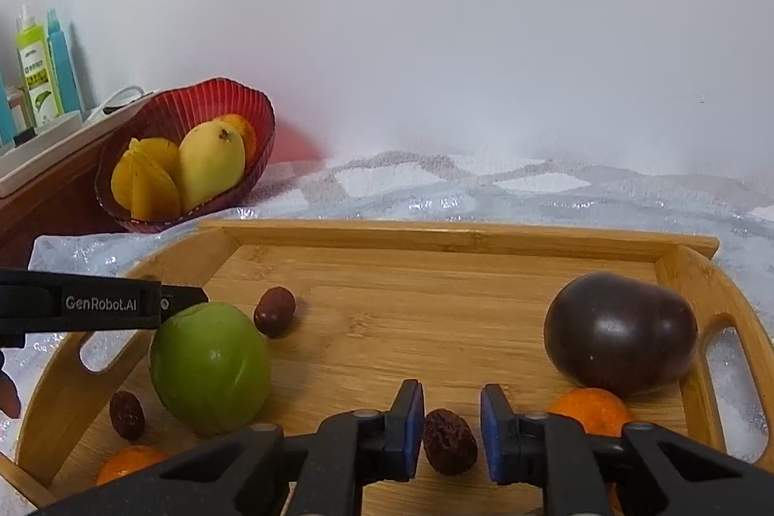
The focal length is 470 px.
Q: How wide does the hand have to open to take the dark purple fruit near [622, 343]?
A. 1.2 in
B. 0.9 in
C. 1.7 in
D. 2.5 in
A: C
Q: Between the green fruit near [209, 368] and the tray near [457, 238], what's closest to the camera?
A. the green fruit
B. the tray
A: A
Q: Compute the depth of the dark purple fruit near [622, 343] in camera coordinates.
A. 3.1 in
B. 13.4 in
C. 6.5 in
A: C
